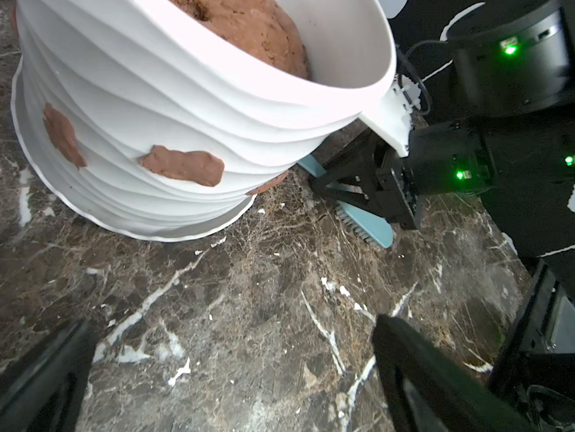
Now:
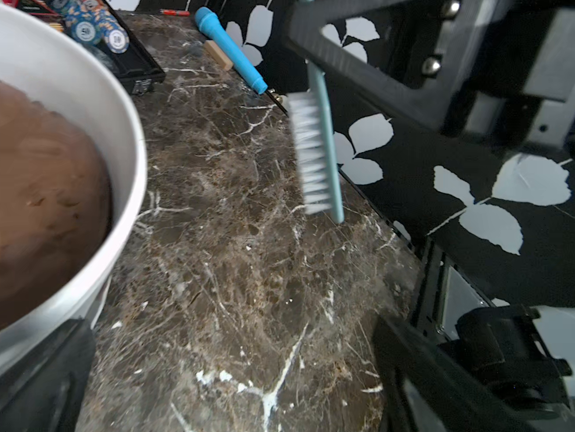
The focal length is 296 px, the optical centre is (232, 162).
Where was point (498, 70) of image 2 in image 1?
moved
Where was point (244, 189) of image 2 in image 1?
hidden
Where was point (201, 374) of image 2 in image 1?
[325, 280]
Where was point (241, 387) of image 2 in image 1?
[357, 307]
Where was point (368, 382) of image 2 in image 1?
[471, 359]
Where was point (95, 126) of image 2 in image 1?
[306, 14]
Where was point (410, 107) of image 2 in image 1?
moved
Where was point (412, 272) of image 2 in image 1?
[522, 283]
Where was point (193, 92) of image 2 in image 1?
hidden
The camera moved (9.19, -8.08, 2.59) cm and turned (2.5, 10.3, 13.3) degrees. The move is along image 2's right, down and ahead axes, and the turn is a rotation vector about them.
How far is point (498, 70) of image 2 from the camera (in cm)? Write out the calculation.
In image 1: it moved, so can't triangulate
Estimated depth ≈ 10.2 cm
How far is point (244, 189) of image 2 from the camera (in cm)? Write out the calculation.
In image 1: hidden, so can't triangulate
Estimated depth ≈ 45.1 cm
